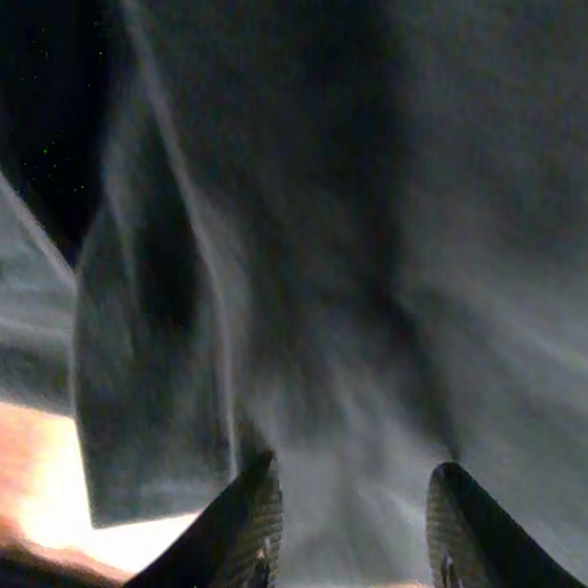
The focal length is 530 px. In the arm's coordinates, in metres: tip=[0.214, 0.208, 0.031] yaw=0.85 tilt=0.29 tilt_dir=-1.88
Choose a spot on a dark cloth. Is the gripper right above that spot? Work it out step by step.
Dark cloth: at (467, 231)
Where the gripper would land: (397, 352)
Offset right in the image ≈ 0.013 m
Offset up in the image ≈ 0.034 m
Image right, in the arm's axes = (cos(yaw), sin(yaw)) = (cos(0.85), sin(0.85)) = (0.660, 0.751)
Image up, in the arm's axes = (-sin(yaw), cos(yaw)) = (-0.751, 0.660)
Move = offset right * image right + offset up * image up = 0.013 * (0.660, 0.751) + 0.034 * (-0.751, 0.660) = (-0.017, 0.032) m
Goal = tip + move = (0.214, 0.208) + (-0.017, 0.032) = (0.197, 0.240) m
Length of the move = sqrt((-0.017)^2 + 0.032^2) = 0.036 m
Lined up (within 0.02 m)? 0.036 >= 0.02, so no
